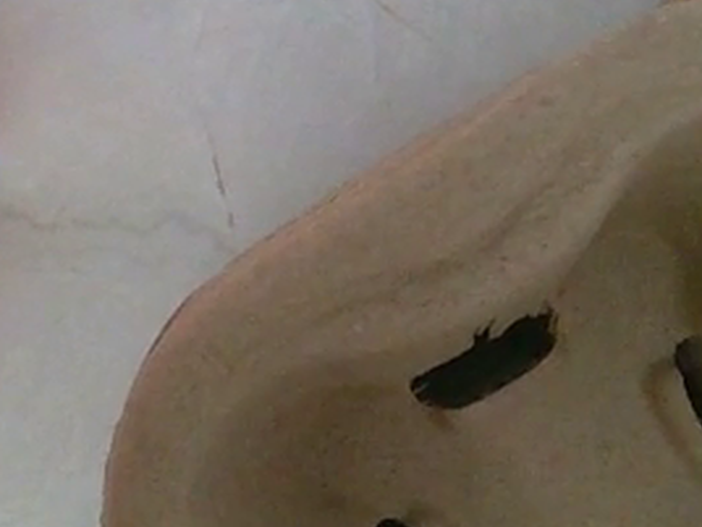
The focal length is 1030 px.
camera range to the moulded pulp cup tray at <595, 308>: 147 mm.
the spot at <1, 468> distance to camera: 244 mm.
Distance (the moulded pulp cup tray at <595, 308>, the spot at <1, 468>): 160 mm.
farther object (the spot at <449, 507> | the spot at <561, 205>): The spot at <449, 507>.
